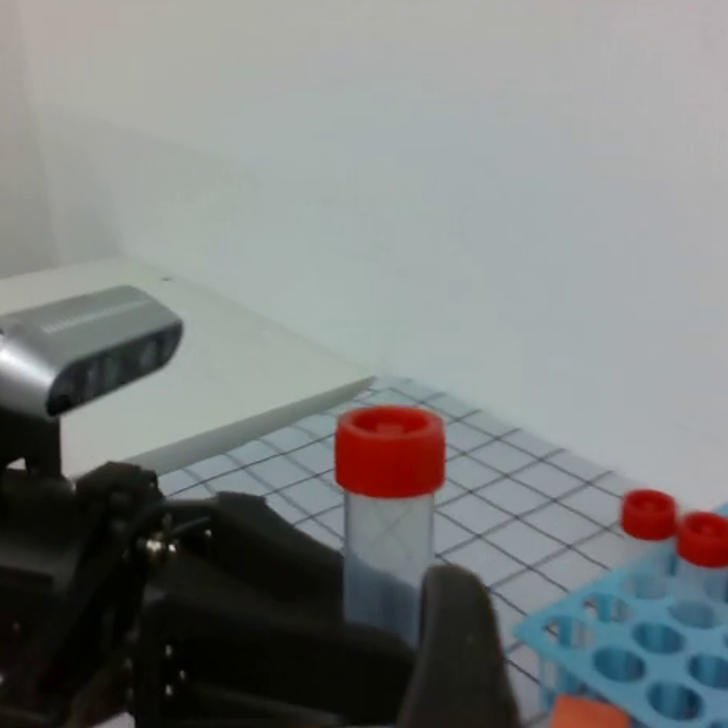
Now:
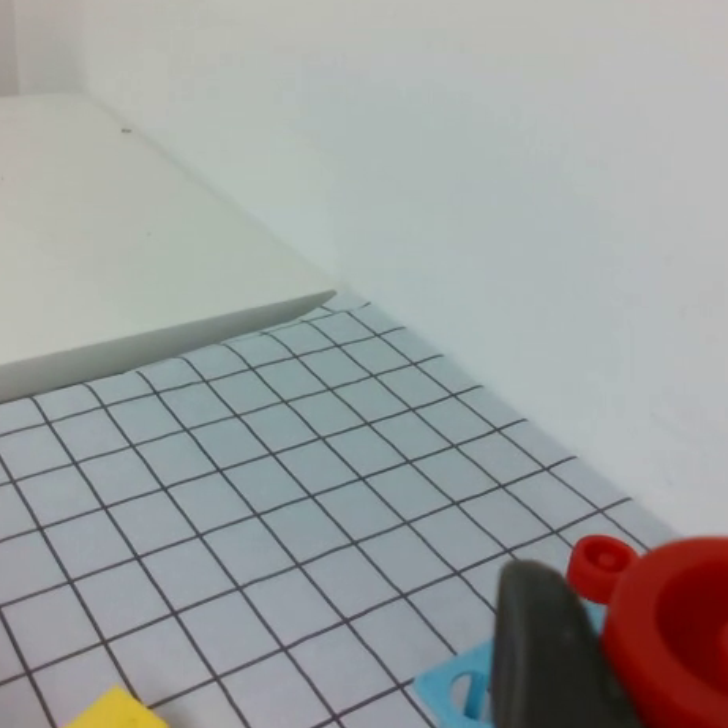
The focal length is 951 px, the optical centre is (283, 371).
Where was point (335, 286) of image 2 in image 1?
[375, 373]
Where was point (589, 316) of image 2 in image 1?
[599, 346]
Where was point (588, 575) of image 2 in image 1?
[636, 520]
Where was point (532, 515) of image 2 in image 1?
[584, 519]
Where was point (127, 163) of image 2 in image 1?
[176, 303]
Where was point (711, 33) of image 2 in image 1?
[649, 104]
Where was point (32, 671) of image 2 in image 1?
hidden
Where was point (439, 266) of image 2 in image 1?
[465, 333]
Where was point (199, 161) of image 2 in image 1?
[239, 292]
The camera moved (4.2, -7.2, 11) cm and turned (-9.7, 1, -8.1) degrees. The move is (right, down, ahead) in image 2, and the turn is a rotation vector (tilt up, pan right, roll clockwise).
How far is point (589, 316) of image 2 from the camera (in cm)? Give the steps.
Same point in image 1: (599, 346)
Lens distortion: small
Corrected for the turn = (599, 346) rotated by (9.7, -1, 8.1) degrees = (597, 228)
Parallax in y = 228 - 316 = -88 px
Pixels from centre = 228 - 371 = -143 px
Depth = (focal length * move down - pixels from centre * move ahead) / parallax = (951 * (-7.2) - (-143) * 11) / (-88) = (-6847.2 - (-1573)) / (-88) = -5274.2 / (-88) = 59.9 cm
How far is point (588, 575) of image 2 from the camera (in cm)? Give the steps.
Same point in image 1: (636, 520)
Lens distortion: small
Corrected for the turn = (636, 520) rotated by (9.7, -1, 8.1) degrees = (599, 404)
Parallax in y = 404 - 575 = -171 px
Pixels from centre = 404 - 371 = 33 px
Depth = (focal length * move down - pixels from centre * move ahead) / parallax = (951 * (-7.2) - 33 * 11) / (-171) = (-6847.2 - 363) / (-171) = -7210.2 / (-171) = 42.2 cm
